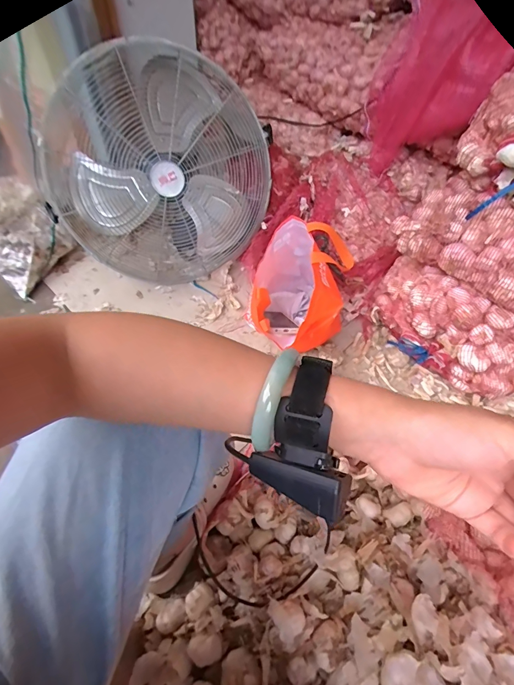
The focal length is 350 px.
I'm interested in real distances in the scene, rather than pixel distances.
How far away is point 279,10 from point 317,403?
4.208 feet

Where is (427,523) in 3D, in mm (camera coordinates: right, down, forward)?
(286, 305, 582)

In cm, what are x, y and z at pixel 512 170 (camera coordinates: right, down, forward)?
(41.6, -28.0, 56.3)

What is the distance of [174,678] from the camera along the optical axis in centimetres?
48.8

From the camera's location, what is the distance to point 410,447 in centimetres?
20.9

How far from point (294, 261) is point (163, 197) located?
1.187 ft

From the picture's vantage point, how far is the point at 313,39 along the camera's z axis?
96.2 centimetres

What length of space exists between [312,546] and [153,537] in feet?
1.12

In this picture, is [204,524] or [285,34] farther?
[285,34]

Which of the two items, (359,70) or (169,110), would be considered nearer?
(169,110)

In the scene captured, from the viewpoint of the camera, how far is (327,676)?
46.7cm

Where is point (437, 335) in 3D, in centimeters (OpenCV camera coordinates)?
(37.6, -1.5, 72.1)

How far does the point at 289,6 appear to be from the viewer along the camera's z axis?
0.98m

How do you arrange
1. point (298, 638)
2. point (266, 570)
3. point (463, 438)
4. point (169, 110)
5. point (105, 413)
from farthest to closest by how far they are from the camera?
point (169, 110) > point (266, 570) > point (298, 638) > point (105, 413) > point (463, 438)

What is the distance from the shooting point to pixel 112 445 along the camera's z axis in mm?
283

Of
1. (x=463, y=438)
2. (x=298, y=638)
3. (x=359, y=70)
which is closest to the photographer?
(x=463, y=438)

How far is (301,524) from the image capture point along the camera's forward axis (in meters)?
0.60

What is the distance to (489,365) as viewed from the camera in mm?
678

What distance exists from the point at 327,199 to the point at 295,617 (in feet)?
3.11

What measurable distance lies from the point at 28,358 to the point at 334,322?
0.69 meters

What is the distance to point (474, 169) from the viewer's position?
0.61 metres

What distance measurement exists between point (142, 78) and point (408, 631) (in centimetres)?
113.9

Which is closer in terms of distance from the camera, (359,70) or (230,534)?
(230,534)
